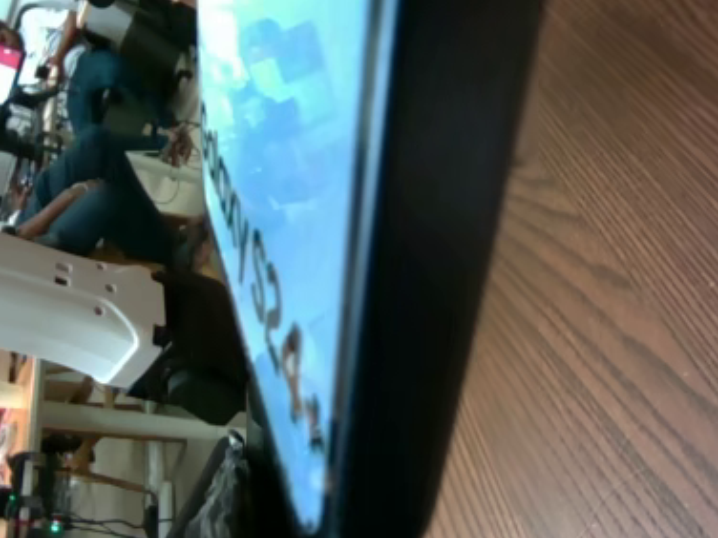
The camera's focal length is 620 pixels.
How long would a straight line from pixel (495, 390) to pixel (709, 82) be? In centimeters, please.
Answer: 19.4 cm
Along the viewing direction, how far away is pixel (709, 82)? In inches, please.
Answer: 12.5 in
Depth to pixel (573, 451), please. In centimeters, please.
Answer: 32.8 cm
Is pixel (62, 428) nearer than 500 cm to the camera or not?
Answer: yes
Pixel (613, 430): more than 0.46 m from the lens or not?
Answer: no
